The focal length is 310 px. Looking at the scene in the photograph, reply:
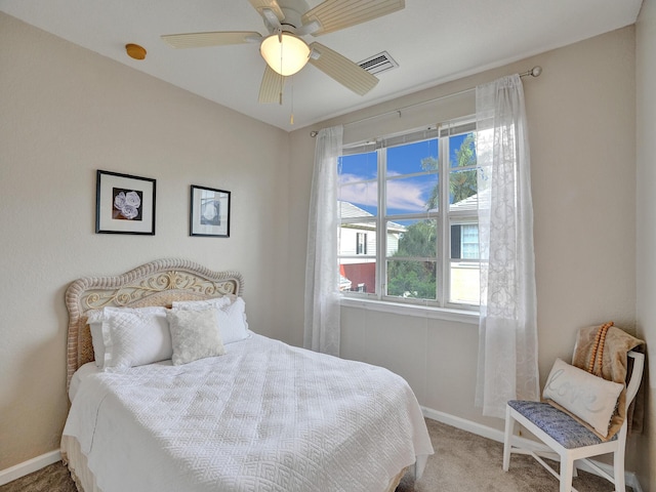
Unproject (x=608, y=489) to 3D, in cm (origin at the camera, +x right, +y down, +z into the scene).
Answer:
(167, 145, 185)

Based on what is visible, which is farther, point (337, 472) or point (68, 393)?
point (68, 393)

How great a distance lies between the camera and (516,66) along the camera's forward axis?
2.31 m

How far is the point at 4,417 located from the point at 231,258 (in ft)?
6.16

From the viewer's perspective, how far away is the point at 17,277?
77.1 inches

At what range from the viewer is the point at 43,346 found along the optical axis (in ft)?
6.73

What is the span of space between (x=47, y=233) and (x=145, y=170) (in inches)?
31.6

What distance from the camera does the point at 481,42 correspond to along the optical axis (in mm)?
2123

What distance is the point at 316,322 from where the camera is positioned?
322cm

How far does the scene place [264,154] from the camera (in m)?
3.53

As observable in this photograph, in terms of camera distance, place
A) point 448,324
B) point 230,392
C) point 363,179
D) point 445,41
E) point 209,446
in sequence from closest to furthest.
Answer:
1. point 209,446
2. point 230,392
3. point 445,41
4. point 448,324
5. point 363,179

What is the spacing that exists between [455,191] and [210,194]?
2258mm

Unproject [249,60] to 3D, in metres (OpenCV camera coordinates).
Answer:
(-0.60, -1.41, 2.35)

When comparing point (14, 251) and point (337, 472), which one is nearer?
point (337, 472)

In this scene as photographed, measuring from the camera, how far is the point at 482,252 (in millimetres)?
2342

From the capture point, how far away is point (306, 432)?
132 cm

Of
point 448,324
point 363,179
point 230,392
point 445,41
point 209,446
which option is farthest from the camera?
point 363,179

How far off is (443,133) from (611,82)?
1.08 m

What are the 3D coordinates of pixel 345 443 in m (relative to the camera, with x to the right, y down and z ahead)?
(0.08, 0.86, 1.35)

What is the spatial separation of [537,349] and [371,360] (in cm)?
139

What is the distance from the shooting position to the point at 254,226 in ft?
11.3

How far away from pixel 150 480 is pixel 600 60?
11.0 feet

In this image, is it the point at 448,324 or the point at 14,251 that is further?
the point at 448,324
